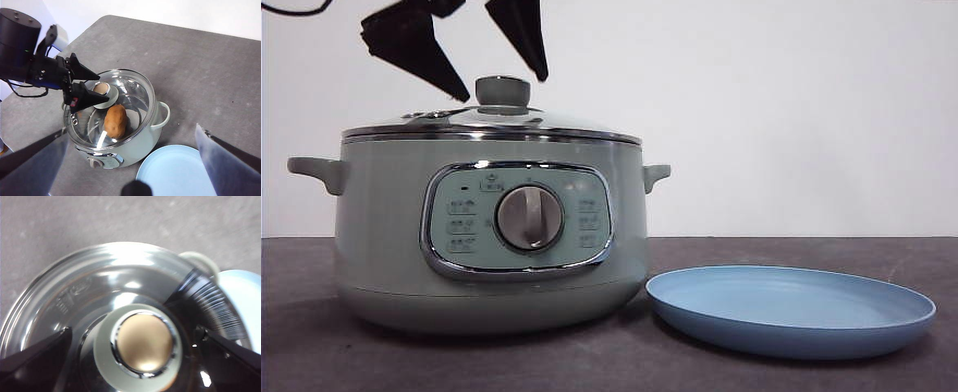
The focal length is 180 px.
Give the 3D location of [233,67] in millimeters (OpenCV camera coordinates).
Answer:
(329, -100, 610)

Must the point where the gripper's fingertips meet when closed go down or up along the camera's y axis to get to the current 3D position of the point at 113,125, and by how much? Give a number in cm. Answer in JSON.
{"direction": "down", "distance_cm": 4.6}

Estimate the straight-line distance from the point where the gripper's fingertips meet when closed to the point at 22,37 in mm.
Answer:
253

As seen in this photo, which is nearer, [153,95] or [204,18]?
[153,95]

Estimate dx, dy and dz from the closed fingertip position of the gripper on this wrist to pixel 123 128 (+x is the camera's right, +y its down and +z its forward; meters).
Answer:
(-0.026, 0.055, 0.340)

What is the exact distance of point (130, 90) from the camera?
0.536 metres

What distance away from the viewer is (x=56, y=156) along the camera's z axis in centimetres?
10.9

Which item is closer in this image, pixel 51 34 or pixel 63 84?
pixel 51 34

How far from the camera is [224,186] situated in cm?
10.0

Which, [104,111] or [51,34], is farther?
[104,111]

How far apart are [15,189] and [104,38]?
90.4cm

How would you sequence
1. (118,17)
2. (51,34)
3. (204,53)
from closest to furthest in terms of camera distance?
(51,34) < (204,53) < (118,17)

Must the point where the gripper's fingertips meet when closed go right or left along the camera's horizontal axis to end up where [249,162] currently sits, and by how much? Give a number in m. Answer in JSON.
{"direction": "right", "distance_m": 0.054}

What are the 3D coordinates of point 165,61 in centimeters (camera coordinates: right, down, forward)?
(12.0, -14.0, 70.9)

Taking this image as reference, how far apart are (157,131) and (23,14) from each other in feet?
1.184

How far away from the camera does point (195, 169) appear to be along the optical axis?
17.62 inches

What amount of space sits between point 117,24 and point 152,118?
0.707 metres

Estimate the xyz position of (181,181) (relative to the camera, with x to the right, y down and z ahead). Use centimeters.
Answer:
(11.3, 20.2, 44.1)

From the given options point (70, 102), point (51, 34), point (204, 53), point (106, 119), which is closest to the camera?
point (51, 34)

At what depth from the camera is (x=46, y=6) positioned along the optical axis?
1.375 metres

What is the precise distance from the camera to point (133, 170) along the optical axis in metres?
0.487

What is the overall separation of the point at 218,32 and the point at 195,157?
521 mm

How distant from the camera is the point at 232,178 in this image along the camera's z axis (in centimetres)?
9.4

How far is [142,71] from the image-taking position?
70.5cm

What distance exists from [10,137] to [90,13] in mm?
848

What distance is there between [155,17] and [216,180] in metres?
0.881

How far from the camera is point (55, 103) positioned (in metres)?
0.713
